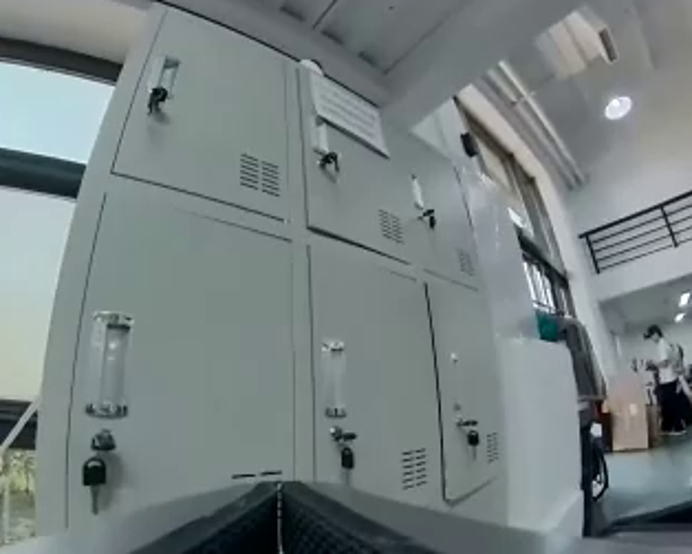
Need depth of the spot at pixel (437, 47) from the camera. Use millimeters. 1565 millimeters
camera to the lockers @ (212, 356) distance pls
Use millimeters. 342 millimeters
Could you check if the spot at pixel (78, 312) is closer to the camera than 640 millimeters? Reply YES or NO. YES
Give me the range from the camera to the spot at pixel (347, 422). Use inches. 17.2 inches
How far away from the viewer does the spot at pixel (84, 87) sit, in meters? 1.061 meters
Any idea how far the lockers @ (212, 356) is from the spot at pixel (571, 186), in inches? 290.0 inches
